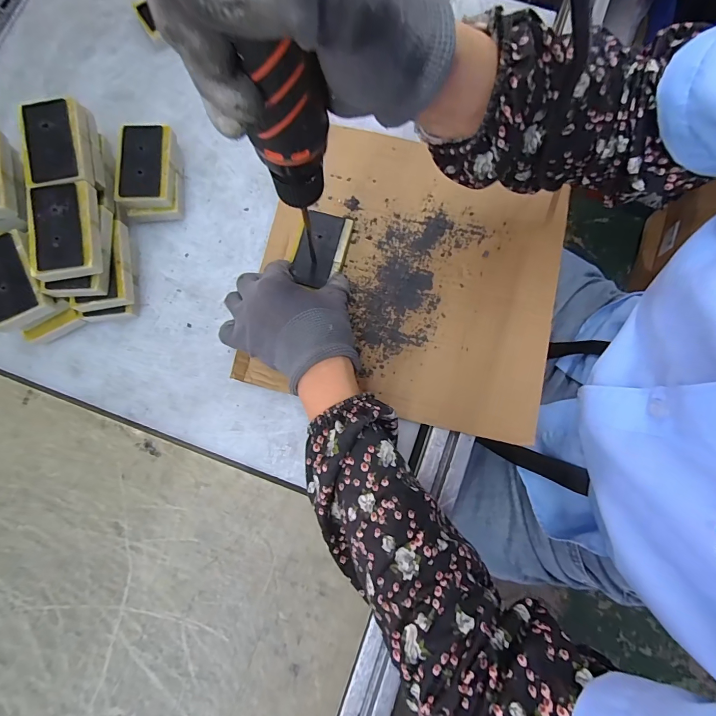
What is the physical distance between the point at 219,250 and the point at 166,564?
304 millimetres

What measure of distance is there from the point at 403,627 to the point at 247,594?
0.177 m

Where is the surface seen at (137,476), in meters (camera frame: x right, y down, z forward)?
(-0.206, 0.111, 0.353)

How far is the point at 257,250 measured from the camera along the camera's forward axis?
1.287ft

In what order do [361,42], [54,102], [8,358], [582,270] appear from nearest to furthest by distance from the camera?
1. [361,42]
2. [54,102]
3. [8,358]
4. [582,270]

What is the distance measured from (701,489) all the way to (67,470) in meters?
0.477

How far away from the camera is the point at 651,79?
0.231 metres

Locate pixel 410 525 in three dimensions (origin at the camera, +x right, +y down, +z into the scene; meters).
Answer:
(0.033, 0.106, 0.238)

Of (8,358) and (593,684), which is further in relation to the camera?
(8,358)

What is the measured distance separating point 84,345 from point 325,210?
0.913ft

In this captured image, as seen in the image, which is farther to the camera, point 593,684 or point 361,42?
point 593,684

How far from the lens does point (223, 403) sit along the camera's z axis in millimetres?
367

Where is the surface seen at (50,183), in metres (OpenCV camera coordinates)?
(-0.264, -0.150, 0.324)

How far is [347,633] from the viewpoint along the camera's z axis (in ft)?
1.086

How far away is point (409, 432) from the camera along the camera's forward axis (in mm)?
355

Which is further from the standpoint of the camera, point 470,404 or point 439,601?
point 470,404

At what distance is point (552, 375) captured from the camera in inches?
17.61

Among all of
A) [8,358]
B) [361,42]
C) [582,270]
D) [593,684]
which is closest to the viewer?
[361,42]

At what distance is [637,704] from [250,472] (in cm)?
29.6

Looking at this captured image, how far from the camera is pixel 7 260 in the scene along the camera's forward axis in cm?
33.7

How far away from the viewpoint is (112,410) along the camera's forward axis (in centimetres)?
36.7

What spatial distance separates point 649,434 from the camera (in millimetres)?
224

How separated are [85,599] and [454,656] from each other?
12.84 inches
